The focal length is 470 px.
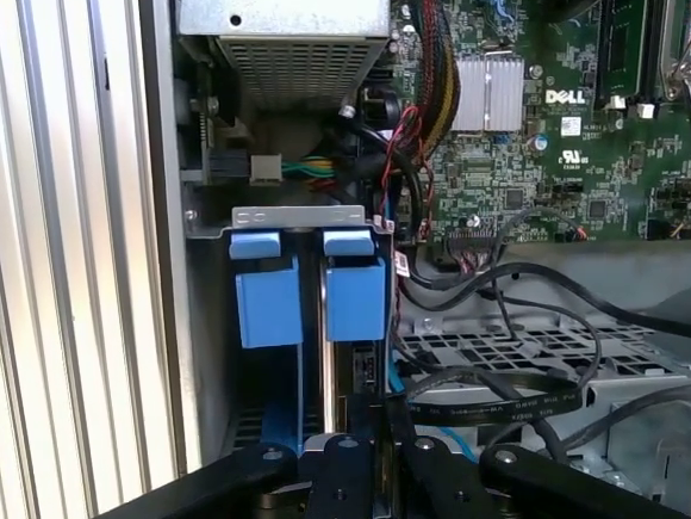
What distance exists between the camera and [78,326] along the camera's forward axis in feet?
1.017

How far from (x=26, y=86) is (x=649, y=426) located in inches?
15.44

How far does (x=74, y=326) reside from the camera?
310mm

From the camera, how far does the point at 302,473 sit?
0.102 metres

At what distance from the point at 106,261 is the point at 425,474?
27.9 centimetres

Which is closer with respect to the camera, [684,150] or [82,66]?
[82,66]

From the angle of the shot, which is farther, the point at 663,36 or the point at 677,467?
the point at 663,36

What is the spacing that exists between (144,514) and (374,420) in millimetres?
72

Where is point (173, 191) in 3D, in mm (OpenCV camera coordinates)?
(-52, -21, 143)

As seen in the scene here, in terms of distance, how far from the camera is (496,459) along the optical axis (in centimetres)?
9.7

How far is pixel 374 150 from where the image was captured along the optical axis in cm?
24.1

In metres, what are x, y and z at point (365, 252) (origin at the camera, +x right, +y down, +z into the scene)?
(0.007, -0.002, 0.158)

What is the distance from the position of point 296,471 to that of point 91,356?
0.268 metres

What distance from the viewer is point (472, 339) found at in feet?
1.022

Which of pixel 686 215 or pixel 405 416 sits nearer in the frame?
pixel 405 416

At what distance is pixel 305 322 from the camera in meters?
0.173

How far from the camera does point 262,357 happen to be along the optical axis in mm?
298
